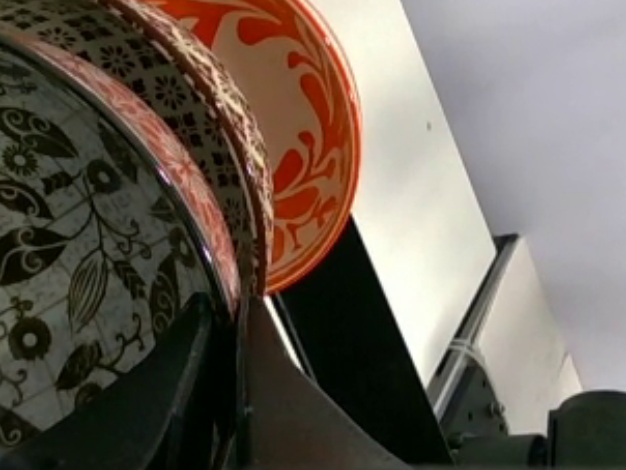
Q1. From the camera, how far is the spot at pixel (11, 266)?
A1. The camera is 17.2 centimeters from the spot at pixel (11, 266).

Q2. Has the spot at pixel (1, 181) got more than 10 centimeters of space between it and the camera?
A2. yes

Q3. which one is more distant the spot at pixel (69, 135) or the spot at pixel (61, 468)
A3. That's the spot at pixel (69, 135).

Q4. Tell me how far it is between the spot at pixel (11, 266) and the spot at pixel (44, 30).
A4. About 5.1 centimeters, straight-line.

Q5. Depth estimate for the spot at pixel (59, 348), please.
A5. About 17.1 centimeters from the camera.

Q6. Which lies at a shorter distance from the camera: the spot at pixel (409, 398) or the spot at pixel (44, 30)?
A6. The spot at pixel (44, 30) is closest.

